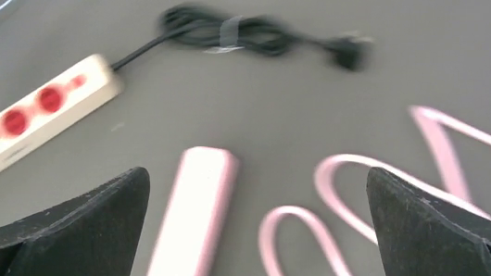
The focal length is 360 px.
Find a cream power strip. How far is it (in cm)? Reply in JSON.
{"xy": [72, 95], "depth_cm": 39.5}
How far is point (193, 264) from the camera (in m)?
0.321
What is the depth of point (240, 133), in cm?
39.5
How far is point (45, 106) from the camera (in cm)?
39.4
